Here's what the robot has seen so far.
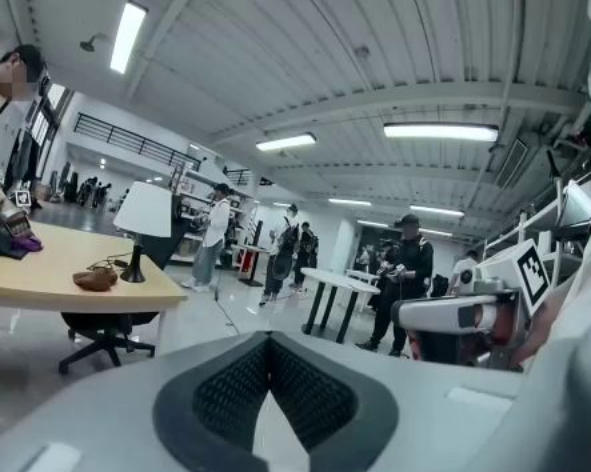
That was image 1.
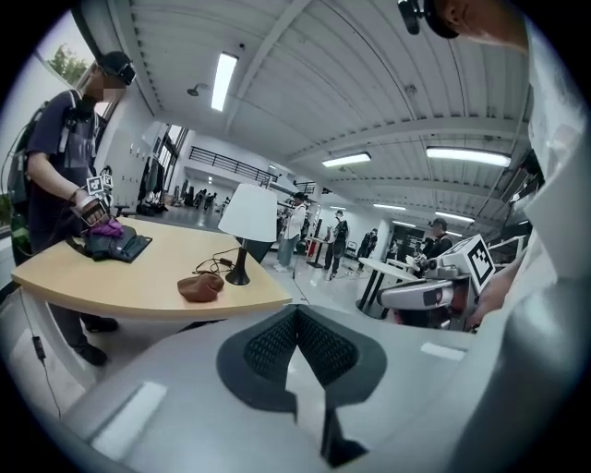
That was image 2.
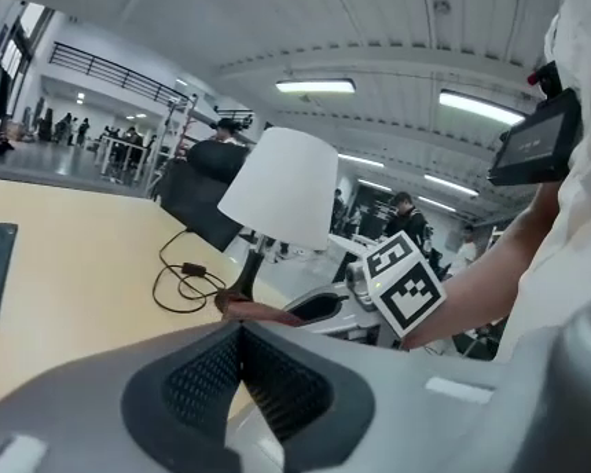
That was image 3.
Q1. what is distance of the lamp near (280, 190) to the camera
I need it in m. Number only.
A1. 0.32

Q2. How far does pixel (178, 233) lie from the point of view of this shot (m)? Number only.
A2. 0.68

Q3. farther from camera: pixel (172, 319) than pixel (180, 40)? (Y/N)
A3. N

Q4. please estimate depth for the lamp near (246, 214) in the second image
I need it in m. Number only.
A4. 0.43

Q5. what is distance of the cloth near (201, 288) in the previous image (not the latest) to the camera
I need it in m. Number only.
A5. 0.34

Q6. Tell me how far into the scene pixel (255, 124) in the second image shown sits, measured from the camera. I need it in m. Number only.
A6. 2.57

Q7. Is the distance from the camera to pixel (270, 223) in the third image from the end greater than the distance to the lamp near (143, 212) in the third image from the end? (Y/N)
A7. Y

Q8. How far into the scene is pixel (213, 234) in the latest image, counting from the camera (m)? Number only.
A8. 0.79

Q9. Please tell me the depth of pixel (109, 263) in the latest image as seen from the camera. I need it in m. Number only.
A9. 0.33

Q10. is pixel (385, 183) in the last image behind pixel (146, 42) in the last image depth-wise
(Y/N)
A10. Y

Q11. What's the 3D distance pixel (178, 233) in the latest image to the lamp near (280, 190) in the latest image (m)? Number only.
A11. 0.55

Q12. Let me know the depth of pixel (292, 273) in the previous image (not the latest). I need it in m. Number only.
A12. 2.91

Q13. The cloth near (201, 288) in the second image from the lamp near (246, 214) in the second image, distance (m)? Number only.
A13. 0.26

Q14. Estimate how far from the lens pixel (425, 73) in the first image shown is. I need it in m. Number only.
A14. 1.53

